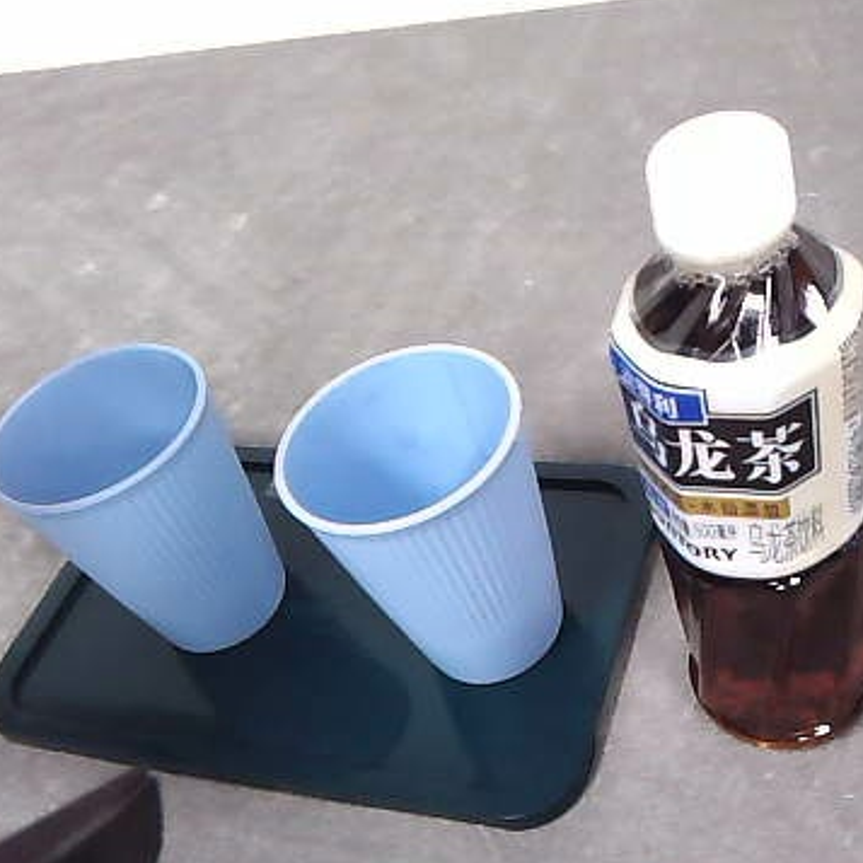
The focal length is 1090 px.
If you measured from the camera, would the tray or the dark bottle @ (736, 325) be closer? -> The dark bottle.
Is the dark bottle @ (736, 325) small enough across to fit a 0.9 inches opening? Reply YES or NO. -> NO.
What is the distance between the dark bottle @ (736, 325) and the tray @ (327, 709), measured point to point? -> 9.6 inches.
